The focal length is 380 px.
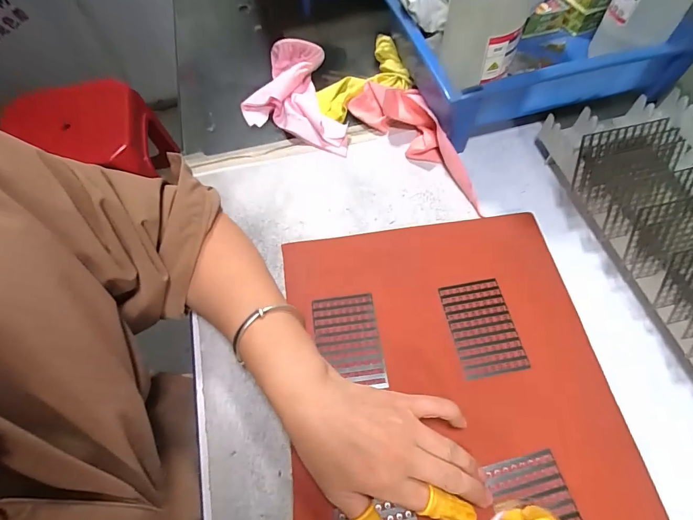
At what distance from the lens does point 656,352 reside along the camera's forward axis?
326mm

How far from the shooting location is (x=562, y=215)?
0.396m

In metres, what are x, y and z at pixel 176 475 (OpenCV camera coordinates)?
(-0.134, 0.169, 0.297)

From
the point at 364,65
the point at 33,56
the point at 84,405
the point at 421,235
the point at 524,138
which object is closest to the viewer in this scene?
the point at 84,405

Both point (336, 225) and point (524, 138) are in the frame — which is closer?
point (336, 225)

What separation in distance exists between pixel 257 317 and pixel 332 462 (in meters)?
0.112

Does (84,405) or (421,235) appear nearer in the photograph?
(84,405)

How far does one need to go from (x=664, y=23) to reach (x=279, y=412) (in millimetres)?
544

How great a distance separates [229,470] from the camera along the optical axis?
293 mm

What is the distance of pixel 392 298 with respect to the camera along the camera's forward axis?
1.154 ft

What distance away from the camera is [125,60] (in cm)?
156.7

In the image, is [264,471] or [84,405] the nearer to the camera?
[84,405]

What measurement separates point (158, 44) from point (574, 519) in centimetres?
191.1

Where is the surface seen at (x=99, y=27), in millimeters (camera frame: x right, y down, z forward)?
(-964, -908, 1474)

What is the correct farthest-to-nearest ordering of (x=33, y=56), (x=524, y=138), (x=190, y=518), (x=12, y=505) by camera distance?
(x=33, y=56)
(x=524, y=138)
(x=190, y=518)
(x=12, y=505)

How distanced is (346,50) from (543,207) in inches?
15.17

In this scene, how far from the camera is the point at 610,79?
1.352 feet

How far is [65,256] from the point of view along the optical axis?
20.5 cm

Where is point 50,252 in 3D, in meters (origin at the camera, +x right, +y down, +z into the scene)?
(-0.154, -0.004, 0.196)

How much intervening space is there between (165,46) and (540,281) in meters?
1.773

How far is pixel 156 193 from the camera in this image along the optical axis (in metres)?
0.287

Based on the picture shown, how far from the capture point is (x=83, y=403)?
0.185 metres

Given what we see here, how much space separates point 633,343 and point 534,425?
12.3 centimetres
